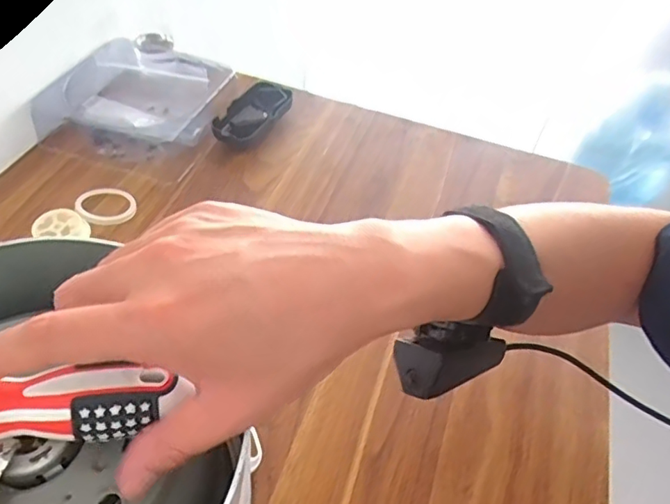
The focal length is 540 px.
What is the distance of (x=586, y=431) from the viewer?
0.426 metres

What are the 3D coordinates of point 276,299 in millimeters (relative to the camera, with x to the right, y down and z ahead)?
(-24, 19, 221)

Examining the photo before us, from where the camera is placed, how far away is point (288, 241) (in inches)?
9.24

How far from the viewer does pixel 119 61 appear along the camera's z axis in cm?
65.8

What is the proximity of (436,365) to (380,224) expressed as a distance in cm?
8.7

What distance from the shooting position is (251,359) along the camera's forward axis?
0.717 feet

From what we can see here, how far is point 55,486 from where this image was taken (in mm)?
244

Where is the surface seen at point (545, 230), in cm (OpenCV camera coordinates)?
(12.2, -1.2, 31.5)

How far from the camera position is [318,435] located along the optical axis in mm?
401

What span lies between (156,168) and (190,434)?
0.410 metres

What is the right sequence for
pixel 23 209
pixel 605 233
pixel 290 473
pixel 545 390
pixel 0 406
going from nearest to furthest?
pixel 0 406 → pixel 605 233 → pixel 290 473 → pixel 545 390 → pixel 23 209

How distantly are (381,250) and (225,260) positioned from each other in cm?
6.8

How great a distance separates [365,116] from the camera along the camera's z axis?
27.22 inches

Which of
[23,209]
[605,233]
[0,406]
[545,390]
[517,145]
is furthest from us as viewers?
[517,145]

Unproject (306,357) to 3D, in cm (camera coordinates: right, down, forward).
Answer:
(-1.2, 4.4, 22.5)

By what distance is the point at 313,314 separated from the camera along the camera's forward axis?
0.734 ft

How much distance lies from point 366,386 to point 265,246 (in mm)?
229

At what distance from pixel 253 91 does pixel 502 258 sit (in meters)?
0.473

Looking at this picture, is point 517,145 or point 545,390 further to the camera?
point 517,145

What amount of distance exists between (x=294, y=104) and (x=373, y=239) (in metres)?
0.480

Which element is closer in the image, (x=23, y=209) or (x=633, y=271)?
(x=633, y=271)

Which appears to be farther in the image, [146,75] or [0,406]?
[146,75]

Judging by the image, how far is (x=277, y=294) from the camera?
221 mm
